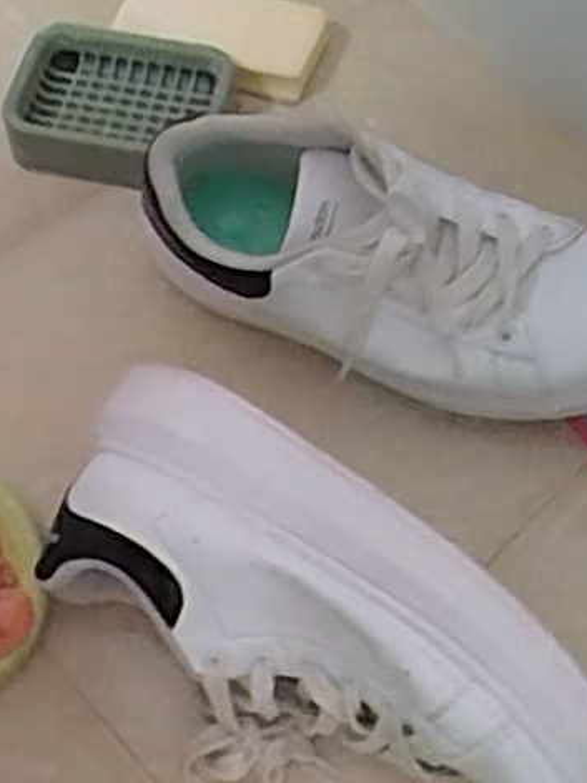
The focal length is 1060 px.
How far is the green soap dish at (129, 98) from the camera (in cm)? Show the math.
Edge pixels: (15, 69), (223, 109)
Actual size ≈ 12.3 cm
Apparent size = √((223 - 15)² + (109 - 69)²) = 212 px
Depth = focal length · actual size / apparent size = 1060 · 12.3 / 212 = 61.5 cm
